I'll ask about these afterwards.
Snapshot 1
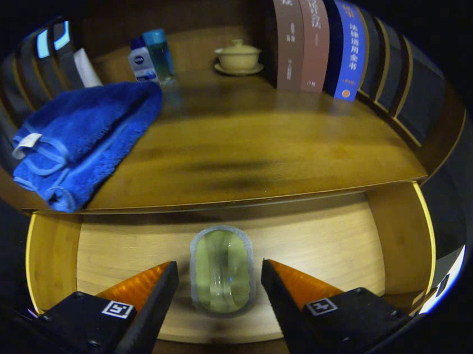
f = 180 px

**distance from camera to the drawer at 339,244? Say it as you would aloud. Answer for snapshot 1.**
nineteen centimetres

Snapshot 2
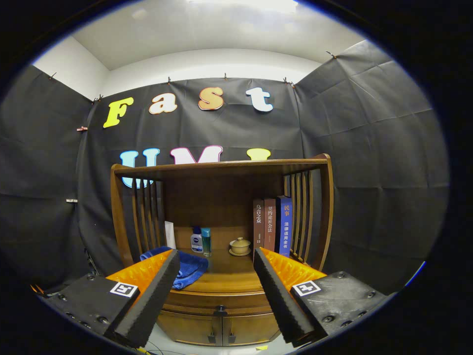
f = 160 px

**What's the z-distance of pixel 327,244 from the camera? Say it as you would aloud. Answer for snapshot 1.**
twenty centimetres

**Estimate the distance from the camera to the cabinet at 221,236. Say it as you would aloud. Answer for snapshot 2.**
sixty-six centimetres

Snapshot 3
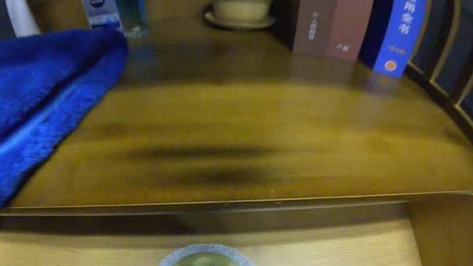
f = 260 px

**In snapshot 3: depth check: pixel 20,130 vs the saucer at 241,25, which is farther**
the saucer at 241,25

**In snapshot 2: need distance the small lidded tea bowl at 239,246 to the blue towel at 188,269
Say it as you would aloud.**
twenty-three centimetres

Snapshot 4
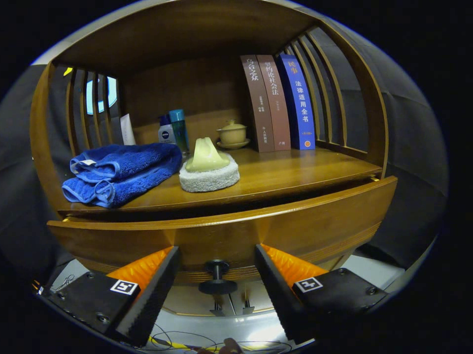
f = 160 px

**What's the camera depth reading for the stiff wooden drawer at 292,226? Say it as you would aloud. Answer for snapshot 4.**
twelve centimetres

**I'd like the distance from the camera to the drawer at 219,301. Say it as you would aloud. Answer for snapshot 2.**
twenty-nine centimetres

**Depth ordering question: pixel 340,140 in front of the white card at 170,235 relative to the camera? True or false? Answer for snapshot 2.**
false

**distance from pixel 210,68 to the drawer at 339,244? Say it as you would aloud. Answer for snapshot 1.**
forty-one centimetres

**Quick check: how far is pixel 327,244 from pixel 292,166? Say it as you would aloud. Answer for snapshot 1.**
fourteen centimetres

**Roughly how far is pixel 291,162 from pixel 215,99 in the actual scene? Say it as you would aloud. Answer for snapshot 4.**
thirty-three centimetres

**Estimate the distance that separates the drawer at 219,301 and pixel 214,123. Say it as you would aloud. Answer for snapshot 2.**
one hundred seventeen centimetres

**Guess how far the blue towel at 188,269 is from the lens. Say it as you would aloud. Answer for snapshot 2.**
thirty-eight centimetres

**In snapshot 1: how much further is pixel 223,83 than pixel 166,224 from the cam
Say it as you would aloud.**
three centimetres

